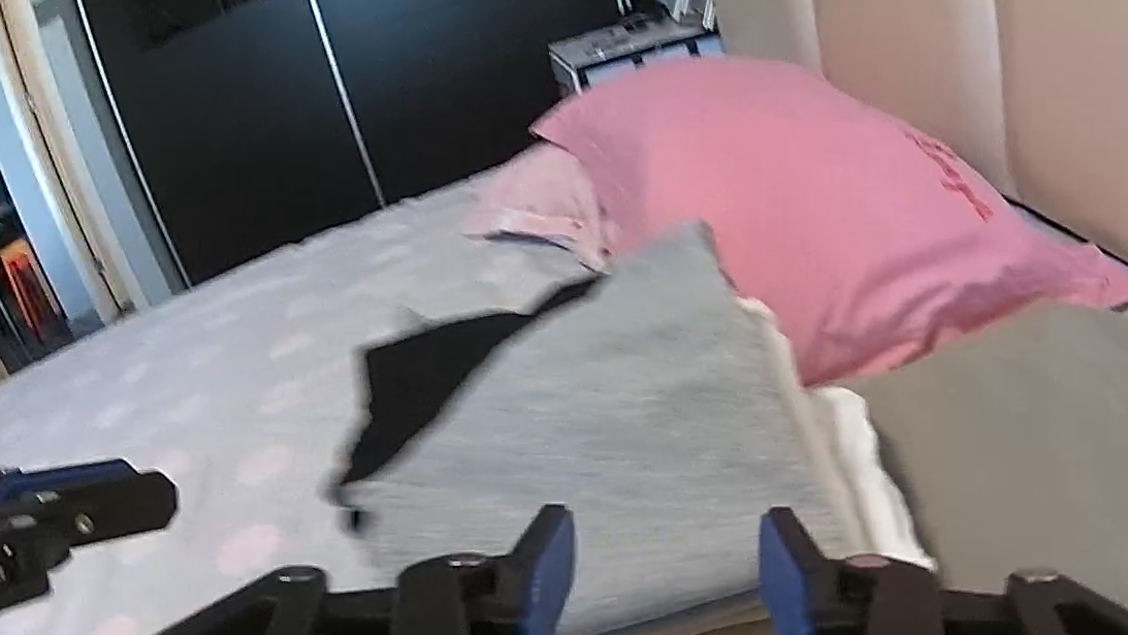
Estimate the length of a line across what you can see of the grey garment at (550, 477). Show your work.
Real span ≈ 17.4 cm
Edges: (367, 554), (778, 383)
Span in pixels = √((778 − 367)² + (554 − 383)²) = 445 px
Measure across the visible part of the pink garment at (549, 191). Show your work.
Real span ≈ 13.3 cm
Edges: (537, 238), (561, 149)
Span in pixels = √((561 − 537)² + (238 − 149)²) = 92 px
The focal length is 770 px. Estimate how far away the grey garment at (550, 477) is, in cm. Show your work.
Distance from the camera = focal length × real span / span in pixels = 770 × 17.4 / 445 = 30.1 cm
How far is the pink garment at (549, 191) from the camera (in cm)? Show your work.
Distance from the camera = focal length × real span / span in pixels = 770 × 13.3 / 92 = 111.3 cm
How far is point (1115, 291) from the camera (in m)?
0.64
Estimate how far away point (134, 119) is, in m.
1.88
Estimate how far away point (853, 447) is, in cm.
37.9
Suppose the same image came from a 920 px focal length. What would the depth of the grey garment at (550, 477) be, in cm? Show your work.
Distance from the camera = focal length × real span / span in pixels = 920 × 17.4 / 445 = 36.0 cm
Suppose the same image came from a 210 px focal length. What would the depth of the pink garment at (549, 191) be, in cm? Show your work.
Distance from the camera = focal length × real span / span in pixels = 210 × 13.3 / 92 = 30.4 cm
